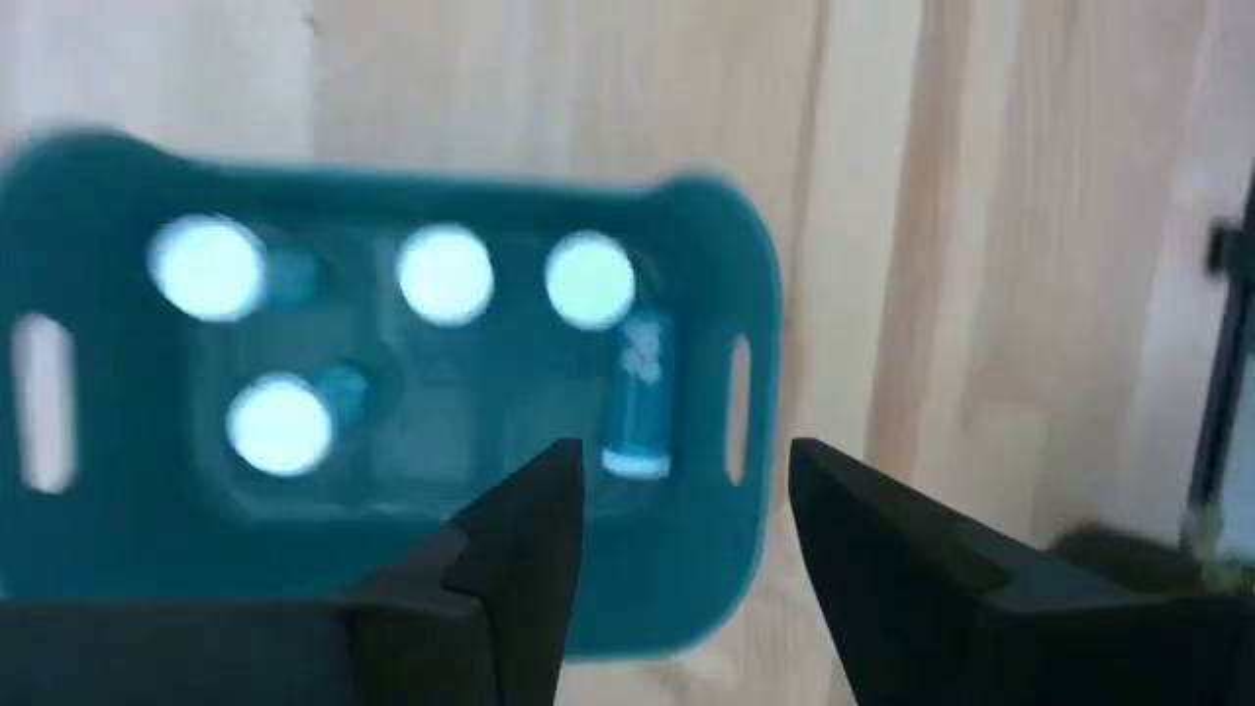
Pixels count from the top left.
### With the camera looking straight north, which compass direction, east or west, leads from the blue bottle located at (x=634, y=450) toward the round white cap located at (x=206, y=253)? Answer in JSON.
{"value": "west"}

### To nest the blue bottle located at (x=634, y=450) onto the round white cap located at (x=206, y=253), which horizontal direction must the blue bottle located at (x=634, y=450) move as the camera sees it: right or left? Answer in JSON.
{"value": "left"}

